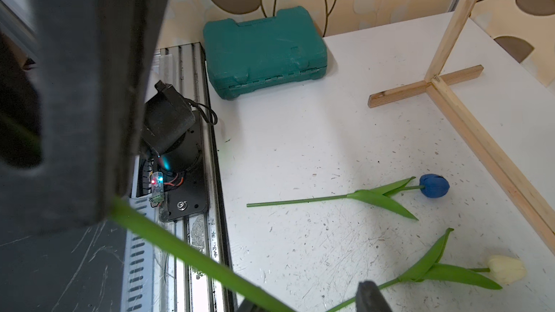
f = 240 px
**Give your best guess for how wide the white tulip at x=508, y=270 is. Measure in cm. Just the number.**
4.3

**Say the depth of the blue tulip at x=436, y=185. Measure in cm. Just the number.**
37.6

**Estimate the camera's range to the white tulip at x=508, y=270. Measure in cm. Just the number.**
31.2

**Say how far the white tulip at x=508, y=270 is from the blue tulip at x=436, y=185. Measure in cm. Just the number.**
13.1

